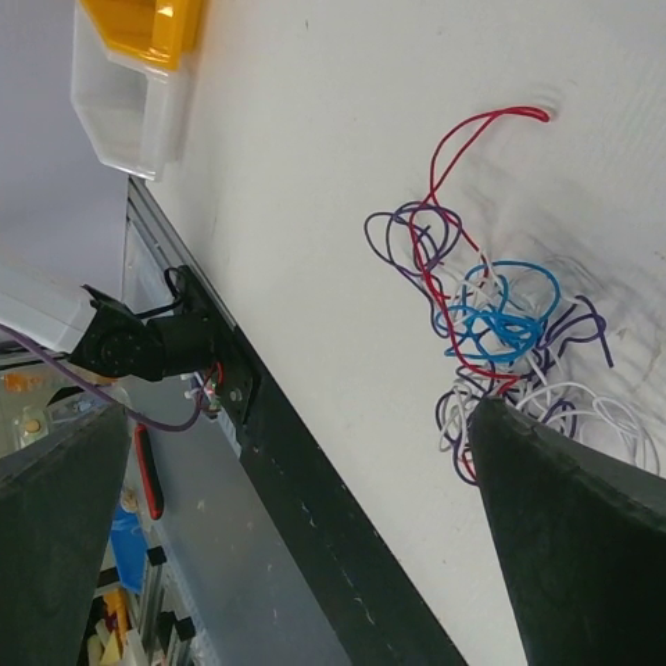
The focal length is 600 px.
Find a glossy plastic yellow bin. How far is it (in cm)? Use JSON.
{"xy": [158, 40], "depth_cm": 54.4}
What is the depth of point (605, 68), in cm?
24.7
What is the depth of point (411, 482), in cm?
39.1
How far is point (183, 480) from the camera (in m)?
0.80
